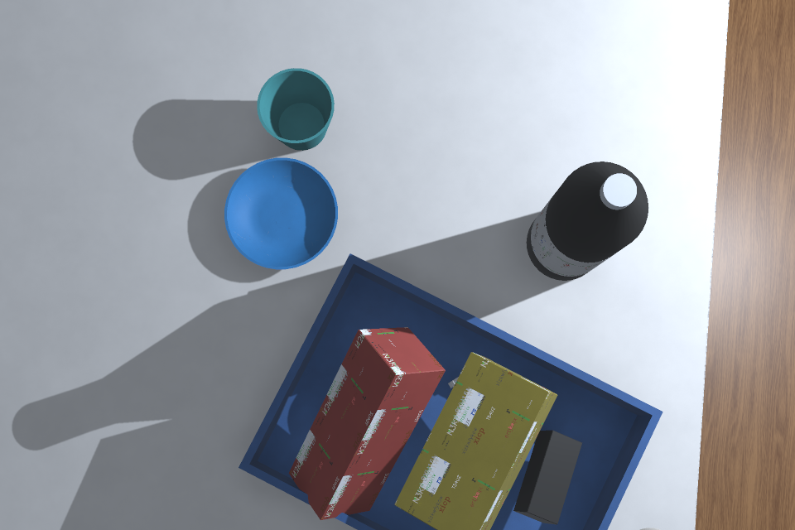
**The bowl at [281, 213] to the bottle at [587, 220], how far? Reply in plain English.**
Just about 0.41 meters.

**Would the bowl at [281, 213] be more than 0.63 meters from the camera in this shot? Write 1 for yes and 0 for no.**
1

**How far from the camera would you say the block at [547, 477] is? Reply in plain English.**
Approximately 1.16 meters.

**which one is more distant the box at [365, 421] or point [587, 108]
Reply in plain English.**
That would be point [587, 108].

